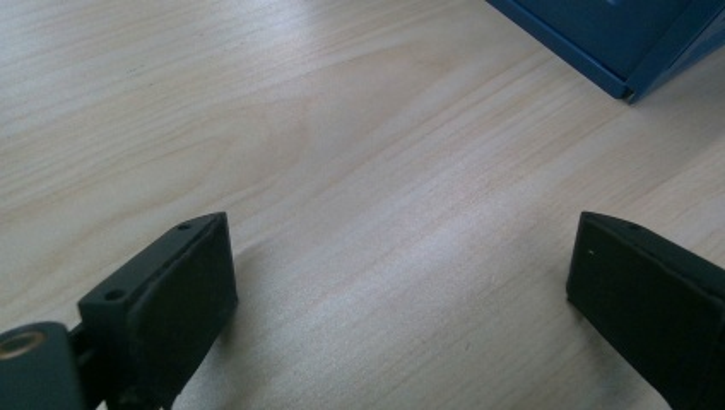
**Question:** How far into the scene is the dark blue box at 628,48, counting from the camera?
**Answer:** Roughly 0.120 meters.

